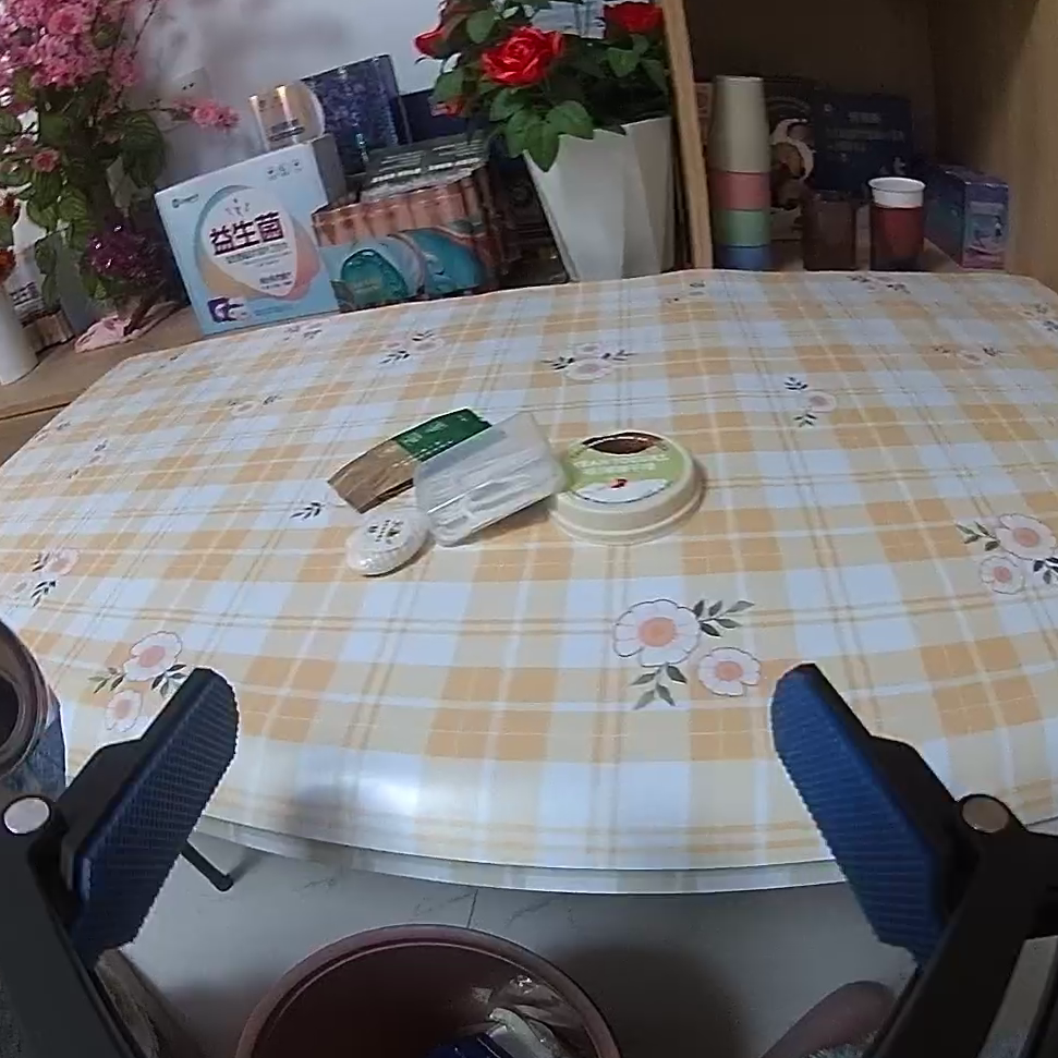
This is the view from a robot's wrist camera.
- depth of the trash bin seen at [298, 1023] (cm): 35
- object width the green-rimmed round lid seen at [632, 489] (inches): 3
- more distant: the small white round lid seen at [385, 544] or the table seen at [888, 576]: small white round lid
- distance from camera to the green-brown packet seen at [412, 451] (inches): 17
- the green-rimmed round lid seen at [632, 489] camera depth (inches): 14
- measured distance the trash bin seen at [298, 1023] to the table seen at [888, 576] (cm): 48
